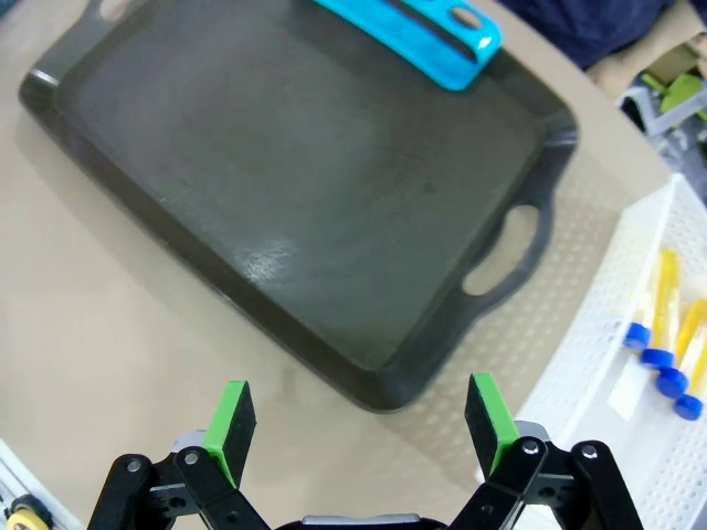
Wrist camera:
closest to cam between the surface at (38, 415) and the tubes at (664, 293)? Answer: the surface at (38, 415)
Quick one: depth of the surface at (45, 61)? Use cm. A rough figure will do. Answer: 23 cm
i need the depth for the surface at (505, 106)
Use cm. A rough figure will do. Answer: 30 cm
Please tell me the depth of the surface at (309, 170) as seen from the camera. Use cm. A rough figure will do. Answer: 27 cm
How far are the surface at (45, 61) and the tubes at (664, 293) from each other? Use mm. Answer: 555 mm
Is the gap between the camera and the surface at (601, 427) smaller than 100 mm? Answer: no
